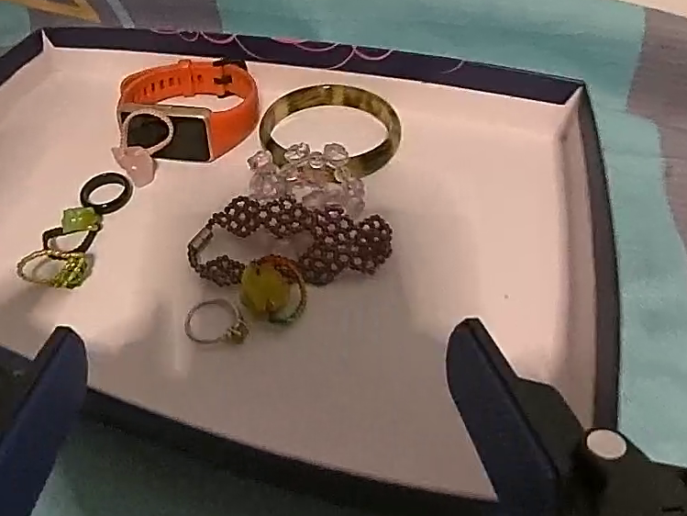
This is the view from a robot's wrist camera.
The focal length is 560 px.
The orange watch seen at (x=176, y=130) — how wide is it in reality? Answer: 62 millimetres
